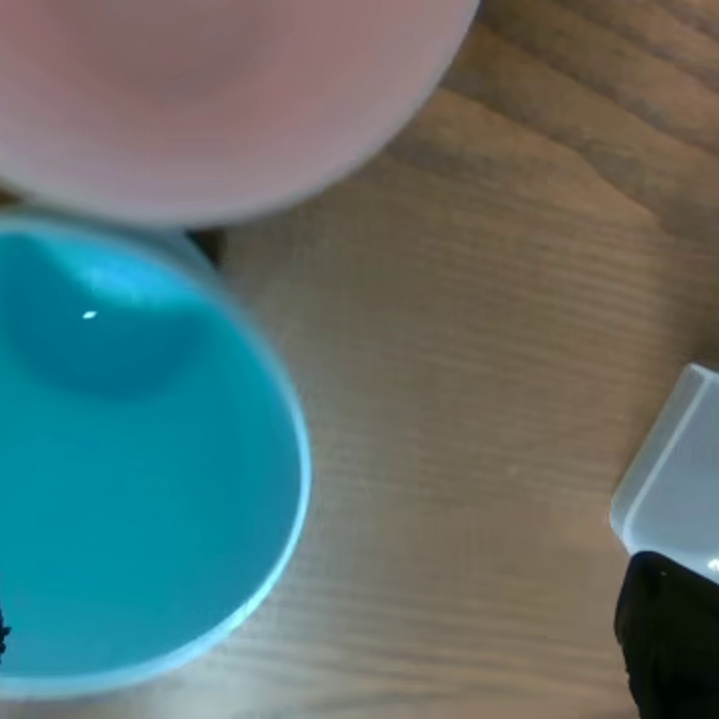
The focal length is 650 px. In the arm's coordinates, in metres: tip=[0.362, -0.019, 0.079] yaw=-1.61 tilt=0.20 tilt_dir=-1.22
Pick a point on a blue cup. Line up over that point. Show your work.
Blue cup: at (8, 398)
Where the gripper would land: (274, 530)
Offset right in the image ≈ -0.054 m
Offset up in the image ≈ 0.001 m
Image right, in the arm's axes = (cos(yaw), sin(yaw)) = (cos(-1.61), sin(-1.61)) = (-0.039, -0.999)
Image up, in the arm's axes = (-sin(yaw), cos(yaw)) = (0.999, -0.039)
Move = offset right × image right + offset up × image up = -0.054 × (-0.039, -0.999) + 0.001 × (0.999, -0.039) = (0.003, 0.054) m
New position = tip + move = (0.362, -0.019) + (0.003, 0.054) = (0.365, 0.035) m
Length of the move = √(0.003² + 0.054²) = 0.054 m
Already lined up (within 0.02 m)? 0.054 ≥ 0.02, so no
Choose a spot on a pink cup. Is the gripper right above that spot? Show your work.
Pink cup: at (152, 110)
Where the gripper would land: (274, 530)
Offset right in the image ≈ -0.017 m
Offset up in the image ≈ 0.064 m
Image right, in the arm's axes = (cos(yaw), sin(yaw)) = (cos(-1.61), sin(-1.61)) = (-0.039, -0.999)
Image up, in the arm's axes = (-sin(yaw), cos(yaw)) = (0.999, -0.039)
Move = offset right × image right + offset up × image up = -0.017 × (-0.039, -0.999) + 0.064 × (0.999, -0.039) = (0.065, 0.014) m
New position = tip + move = (0.362, -0.019) + (0.065, 0.014) = (0.427, -0.005) m
Length of the move = √(0.065² + 0.014²) = 0.066 m
Lined up (within 0.02 m)? 0.066 ≥ 0.02, so no
